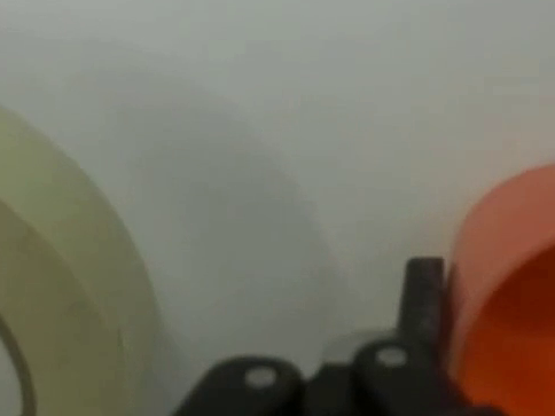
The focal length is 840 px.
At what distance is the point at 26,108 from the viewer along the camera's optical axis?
0.563 feet

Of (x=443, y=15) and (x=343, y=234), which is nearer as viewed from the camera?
(x=443, y=15)

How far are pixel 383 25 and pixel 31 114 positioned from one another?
0.07 meters

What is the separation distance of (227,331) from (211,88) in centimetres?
5.6

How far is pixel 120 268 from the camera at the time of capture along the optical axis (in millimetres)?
172

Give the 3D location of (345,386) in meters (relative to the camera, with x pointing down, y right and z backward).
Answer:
(0.026, 0.010, -0.124)

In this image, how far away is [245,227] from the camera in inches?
7.03

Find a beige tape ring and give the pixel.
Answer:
(71,288)

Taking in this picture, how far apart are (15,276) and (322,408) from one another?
0.07m

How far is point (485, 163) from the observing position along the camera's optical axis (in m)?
0.17

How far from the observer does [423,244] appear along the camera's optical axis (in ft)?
0.58

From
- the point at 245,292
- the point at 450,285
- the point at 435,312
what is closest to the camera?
the point at 435,312

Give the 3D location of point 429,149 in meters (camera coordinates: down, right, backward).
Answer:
(-0.012, 0.030, -0.167)

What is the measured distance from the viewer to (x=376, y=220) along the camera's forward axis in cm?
17.5

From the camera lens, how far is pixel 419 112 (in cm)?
16.3

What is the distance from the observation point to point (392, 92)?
0.533 feet

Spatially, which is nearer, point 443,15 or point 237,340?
point 443,15

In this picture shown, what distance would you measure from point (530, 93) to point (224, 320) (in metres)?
0.08
